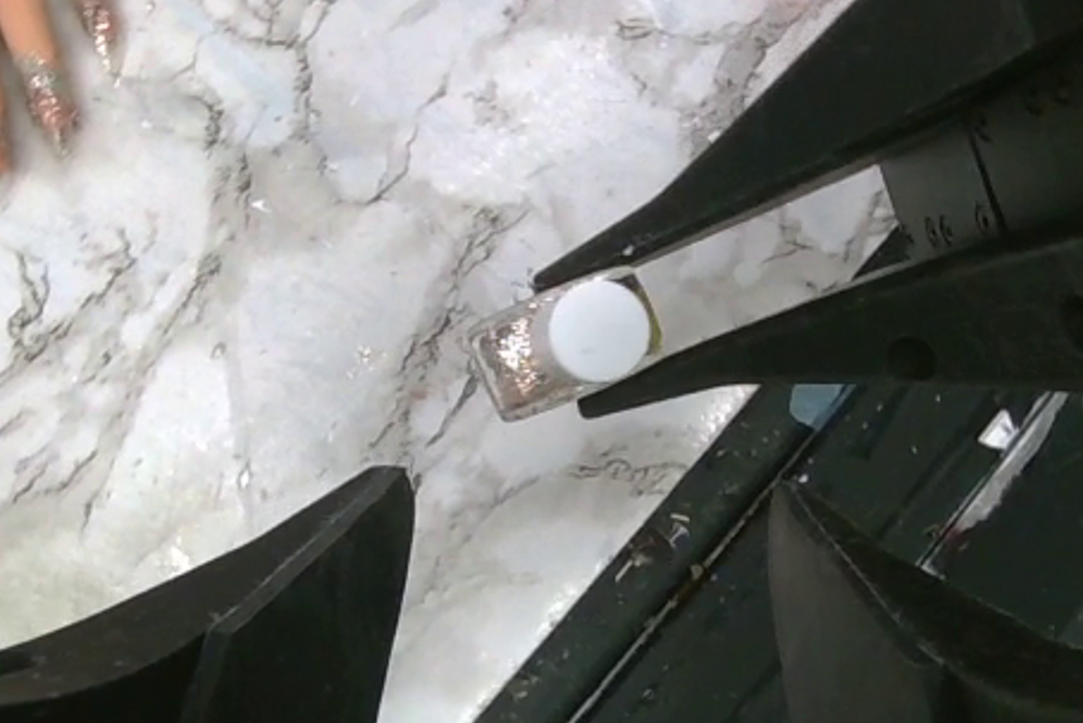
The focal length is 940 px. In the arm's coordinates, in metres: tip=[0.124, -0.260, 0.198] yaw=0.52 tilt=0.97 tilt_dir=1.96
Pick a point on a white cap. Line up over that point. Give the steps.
White cap: pixel (597, 325)
Spot straight below the gripper: (510, 482)
Gap right in the image ≈ 0.001 m
Gap up in the image ≈ 0.027 m
Image right, in the arm's axes = (cos(yaw), sin(yaw)) = (cos(0.52), sin(0.52)) = (0.868, 0.497)
Image up, in the arm's axes = (-sin(yaw), cos(yaw)) = (-0.497, 0.868)
Move = gap right × image right + gap up × image up = 0.001 × (0.868, 0.497) + 0.027 × (-0.497, 0.868) = (-0.013, 0.024) m
Target = tip + move = (0.124, -0.260) + (-0.013, 0.024) = (0.111, -0.236) m
Length of the move = √((-0.013)² + 0.024²) = 0.027 m
Lined up before the move (within 0.02 m)? 0.027 ≥ 0.02, so no
